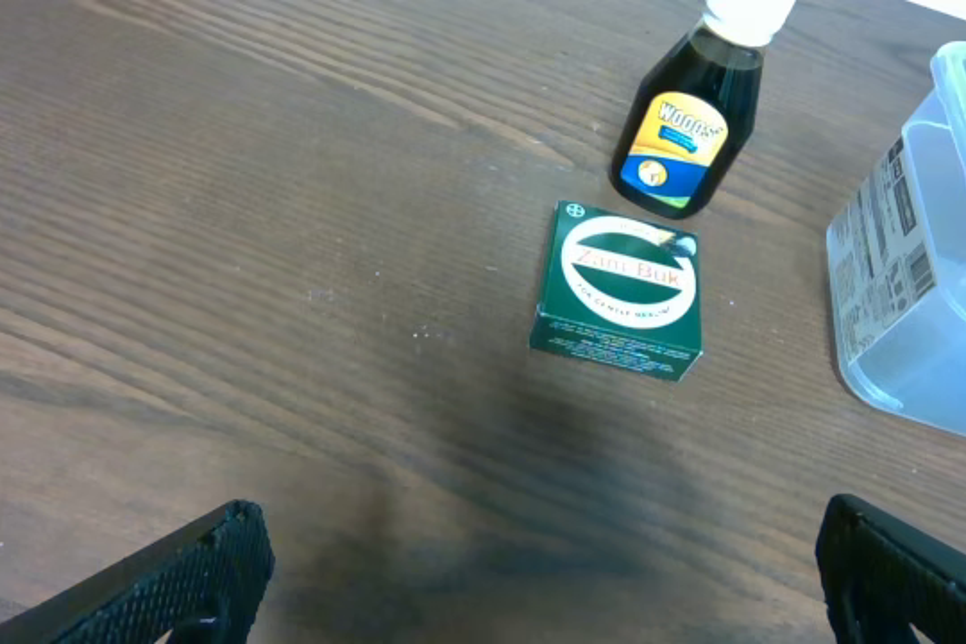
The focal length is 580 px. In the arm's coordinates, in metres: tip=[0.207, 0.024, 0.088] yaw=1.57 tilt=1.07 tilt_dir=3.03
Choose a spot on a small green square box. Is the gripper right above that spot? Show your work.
Small green square box: at (619, 294)
Going straight down, the gripper lands at: (459, 618)
Error right in the picture ~ 0.051 m
Error up in the picture ~ 0.111 m
Picture right, in the arm's axes = (cos(yaw), sin(yaw)) = (cos(1.57), sin(1.57)) = (0.001, 1.000)
Picture up, in the arm's axes = (-sin(yaw), cos(yaw)) = (-1.000, 0.001)
Move = error right * picture right + error up * picture up = 0.051 * (0.001, 1.000) + 0.111 * (-1.000, 0.001) = (-0.111, 0.051) m
Target = tip + move = (0.207, 0.024) + (-0.111, 0.051) = (0.096, 0.075) m
Length of the move = sqrt((-0.111)**2 + 0.051**2) = 0.122 m
Lined up (within 0.02 m)? 0.122 >= 0.02, so no
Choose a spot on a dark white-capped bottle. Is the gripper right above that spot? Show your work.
Dark white-capped bottle: at (680, 145)
Going straight down, the gripper lands at: (459, 618)
Error right in the picture ~ 0.080 m
Error up in the picture ~ 0.186 m
Picture right, in the arm's axes = (cos(yaw), sin(yaw)) = (cos(1.57), sin(1.57)) = (0.001, 1.000)
Picture up, in the arm's axes = (-sin(yaw), cos(yaw)) = (-1.000, 0.001)
Move = error right * picture right + error up * picture up = 0.080 * (0.001, 1.000) + 0.186 * (-1.000, 0.001) = (-0.186, 0.080) m
Target = tip + move = (0.207, 0.024) + (-0.186, 0.080) = (0.021, 0.104) m
Length of the move = sqrt((-0.186)**2 + 0.080**2) = 0.202 m
Lined up (within 0.02 m)? 0.202 >= 0.02, so no
